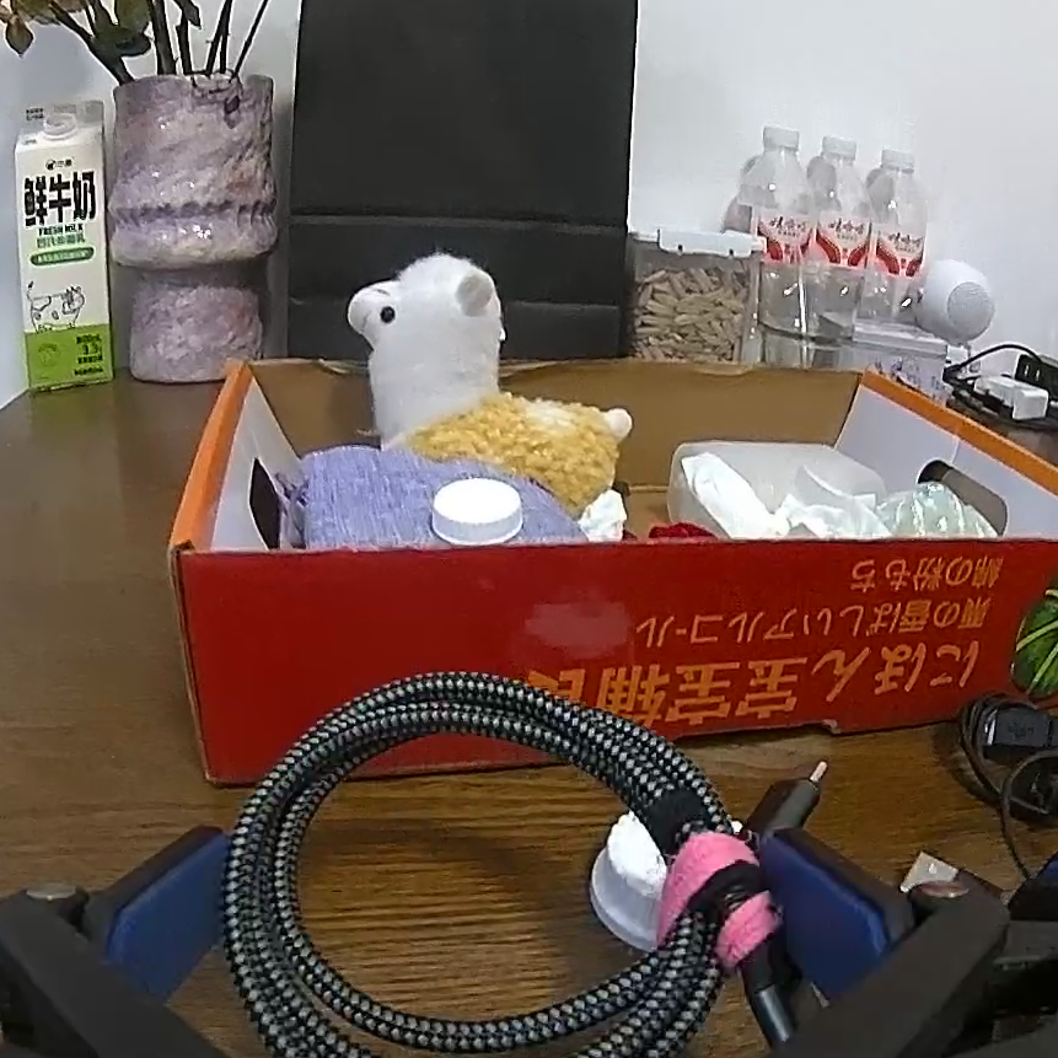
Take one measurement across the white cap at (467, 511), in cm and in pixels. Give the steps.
Actual size: about 2.9 cm
Endpoints: (433, 511), (521, 511)
Size in the image = 521 - 433 = 88 px
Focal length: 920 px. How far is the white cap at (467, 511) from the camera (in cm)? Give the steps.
Depth = focal length * actual size / size in the image = 920 * 2.9 / 88 = 30.3 cm
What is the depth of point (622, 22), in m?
0.577
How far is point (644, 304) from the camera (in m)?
0.690
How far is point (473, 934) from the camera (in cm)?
20.8
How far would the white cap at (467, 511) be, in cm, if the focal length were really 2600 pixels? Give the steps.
Depth = focal length * actual size / size in the image = 2600 * 2.9 / 88 = 85.7 cm
